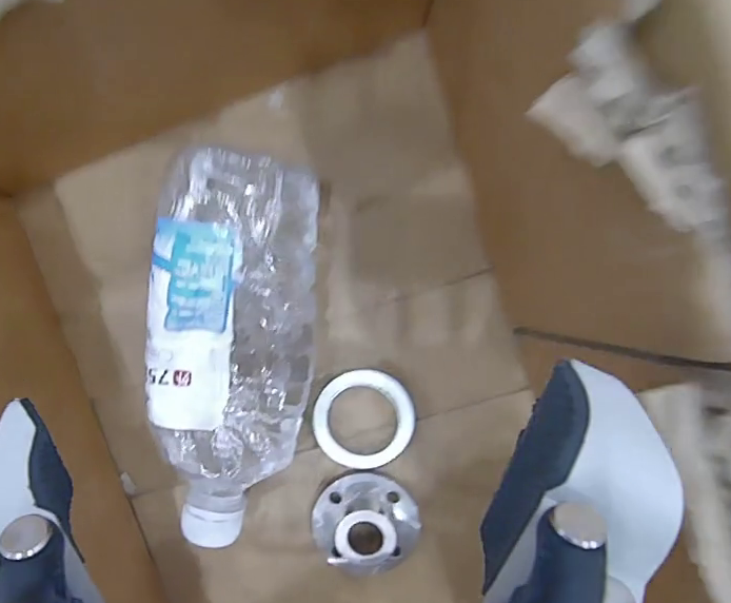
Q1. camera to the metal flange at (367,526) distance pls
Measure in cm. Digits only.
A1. 25.6

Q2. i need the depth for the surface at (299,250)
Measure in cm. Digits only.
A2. 24.5

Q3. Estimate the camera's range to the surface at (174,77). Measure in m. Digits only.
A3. 0.205

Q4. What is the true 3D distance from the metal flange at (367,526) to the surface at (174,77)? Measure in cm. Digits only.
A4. 22.6

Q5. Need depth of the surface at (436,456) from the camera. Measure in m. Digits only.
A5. 0.257

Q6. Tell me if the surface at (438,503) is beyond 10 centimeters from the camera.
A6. Yes.

